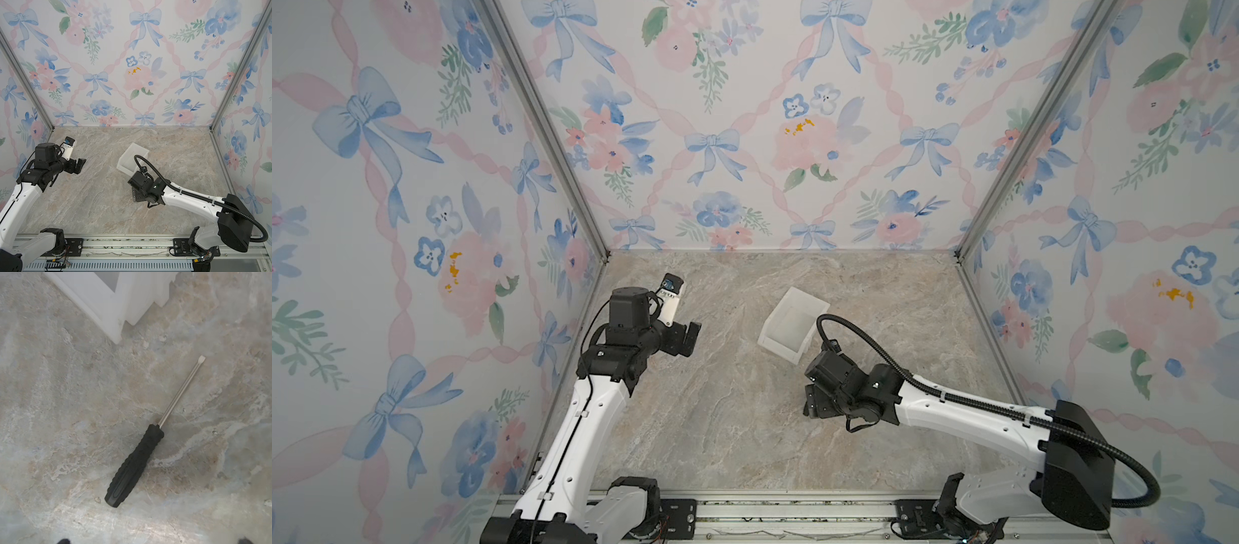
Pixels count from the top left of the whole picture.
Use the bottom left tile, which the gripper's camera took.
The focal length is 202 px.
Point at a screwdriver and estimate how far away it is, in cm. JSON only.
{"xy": [137, 460], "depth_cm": 17.2}
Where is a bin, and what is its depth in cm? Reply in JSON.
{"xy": [99, 296], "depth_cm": 14.2}
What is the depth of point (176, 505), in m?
0.182
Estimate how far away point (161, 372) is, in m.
0.183
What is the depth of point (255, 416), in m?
0.178
